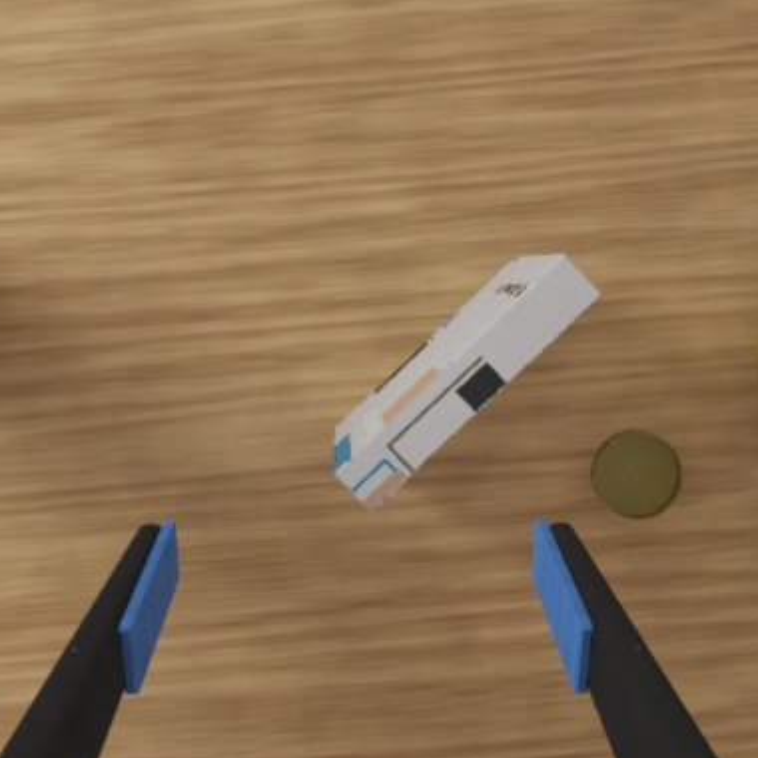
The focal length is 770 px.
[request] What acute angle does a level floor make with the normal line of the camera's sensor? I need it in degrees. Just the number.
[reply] 81
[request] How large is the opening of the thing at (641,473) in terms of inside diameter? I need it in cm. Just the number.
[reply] 5
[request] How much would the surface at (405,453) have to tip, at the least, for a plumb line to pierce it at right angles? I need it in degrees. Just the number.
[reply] 0
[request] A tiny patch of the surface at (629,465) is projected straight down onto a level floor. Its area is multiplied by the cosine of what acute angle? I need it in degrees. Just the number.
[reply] 0
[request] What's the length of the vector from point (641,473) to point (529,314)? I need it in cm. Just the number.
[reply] 16
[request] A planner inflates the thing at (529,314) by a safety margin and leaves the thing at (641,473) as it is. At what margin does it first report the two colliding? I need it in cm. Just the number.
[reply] 9
